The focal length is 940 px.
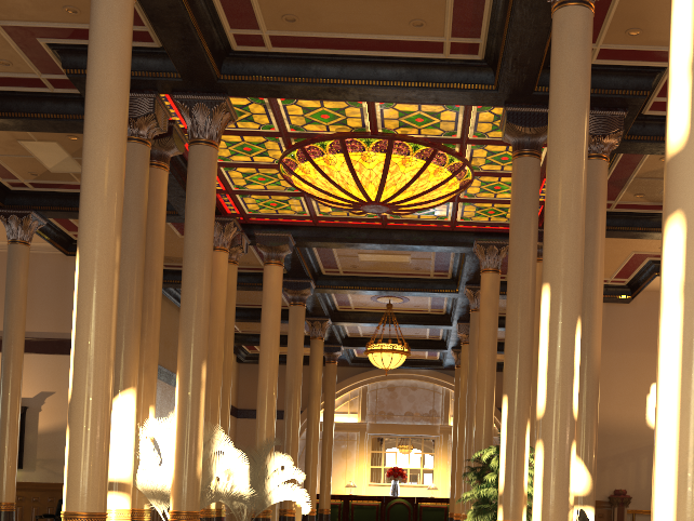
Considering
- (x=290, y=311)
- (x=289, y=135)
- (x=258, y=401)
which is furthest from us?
(x=290, y=311)

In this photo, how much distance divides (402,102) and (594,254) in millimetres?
2953

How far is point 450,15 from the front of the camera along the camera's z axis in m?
10.6

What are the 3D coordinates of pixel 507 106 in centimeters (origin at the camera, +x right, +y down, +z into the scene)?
(190, -180, 1182)

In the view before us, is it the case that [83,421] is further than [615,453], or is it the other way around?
[615,453]

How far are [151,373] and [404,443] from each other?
21.2 meters

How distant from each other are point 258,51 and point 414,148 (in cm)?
294

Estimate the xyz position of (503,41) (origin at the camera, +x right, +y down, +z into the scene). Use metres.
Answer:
(1.62, -2.24, 10.53)

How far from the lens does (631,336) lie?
71.6 ft

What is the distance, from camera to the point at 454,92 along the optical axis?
1165cm

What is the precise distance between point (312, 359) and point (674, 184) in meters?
21.0

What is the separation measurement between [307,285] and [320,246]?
260cm

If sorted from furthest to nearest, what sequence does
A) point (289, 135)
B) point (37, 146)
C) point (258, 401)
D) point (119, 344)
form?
point (258, 401) → point (37, 146) → point (289, 135) → point (119, 344)

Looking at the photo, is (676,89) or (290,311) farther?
(290,311)

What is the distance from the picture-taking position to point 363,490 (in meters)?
32.2

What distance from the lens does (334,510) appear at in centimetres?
2931

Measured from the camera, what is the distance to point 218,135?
12.3 metres

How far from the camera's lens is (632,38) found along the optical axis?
1079cm

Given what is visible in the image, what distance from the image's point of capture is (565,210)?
8.07 metres

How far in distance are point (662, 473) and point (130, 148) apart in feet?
31.5

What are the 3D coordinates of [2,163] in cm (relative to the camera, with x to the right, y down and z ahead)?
(-532, -139, 1589)

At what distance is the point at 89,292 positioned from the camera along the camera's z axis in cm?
819
